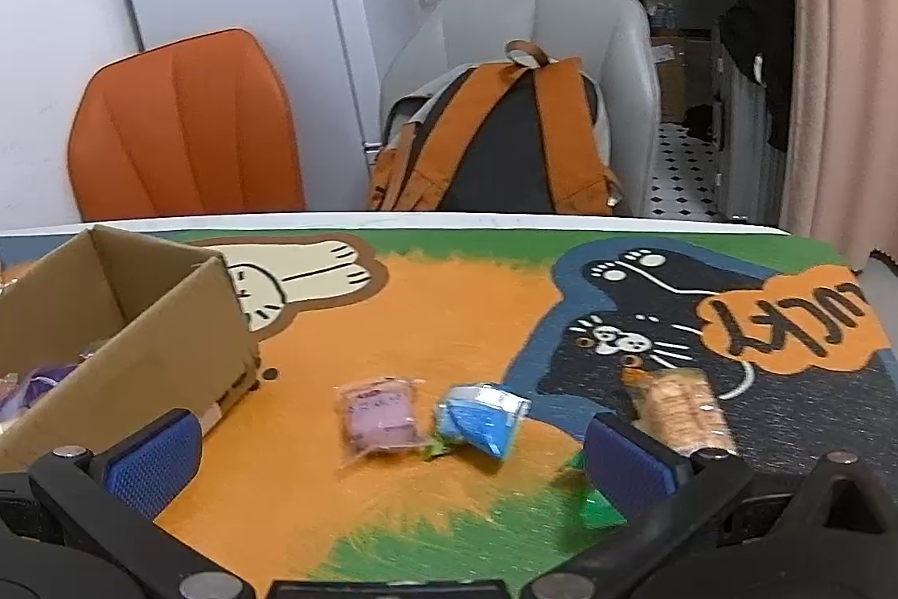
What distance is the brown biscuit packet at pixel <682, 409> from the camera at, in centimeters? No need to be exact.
28 centimeters.
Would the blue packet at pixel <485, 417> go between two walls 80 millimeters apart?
Yep.
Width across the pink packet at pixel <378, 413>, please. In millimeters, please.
41 millimeters.
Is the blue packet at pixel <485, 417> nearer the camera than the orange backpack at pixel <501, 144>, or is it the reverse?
The blue packet.
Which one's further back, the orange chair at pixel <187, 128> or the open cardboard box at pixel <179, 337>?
The orange chair.
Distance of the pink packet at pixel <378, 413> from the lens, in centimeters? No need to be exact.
33 centimeters.
